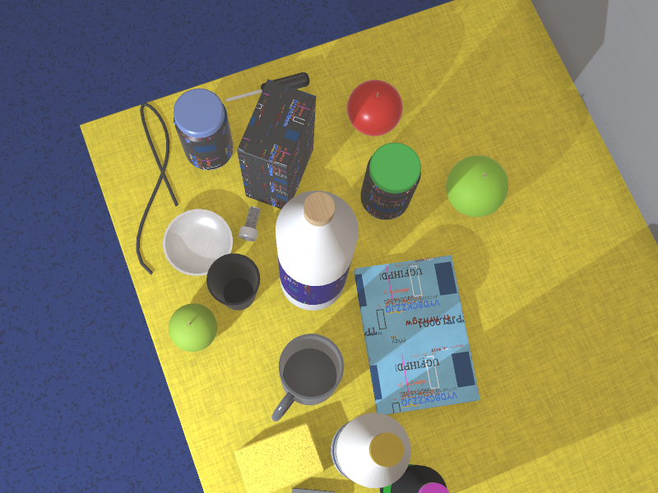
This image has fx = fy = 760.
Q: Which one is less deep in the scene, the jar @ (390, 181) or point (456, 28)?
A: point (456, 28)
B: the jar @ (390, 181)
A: B: the jar @ (390, 181)
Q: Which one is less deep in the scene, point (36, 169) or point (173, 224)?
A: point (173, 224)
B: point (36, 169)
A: A: point (173, 224)
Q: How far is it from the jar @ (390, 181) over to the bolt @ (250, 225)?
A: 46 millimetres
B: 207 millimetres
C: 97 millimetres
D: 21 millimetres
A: B: 207 millimetres
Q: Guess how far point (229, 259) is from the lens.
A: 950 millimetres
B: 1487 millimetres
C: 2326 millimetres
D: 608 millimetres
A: A: 950 millimetres
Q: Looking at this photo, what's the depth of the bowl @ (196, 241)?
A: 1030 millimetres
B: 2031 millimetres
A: A: 1030 millimetres
